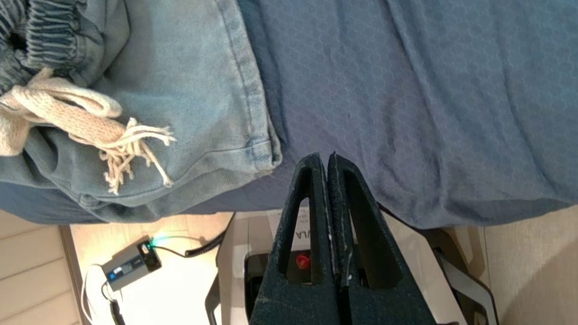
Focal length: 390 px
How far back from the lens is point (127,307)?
136.4 centimetres
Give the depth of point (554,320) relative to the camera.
75.9 centimetres
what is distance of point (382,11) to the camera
26.6 centimetres
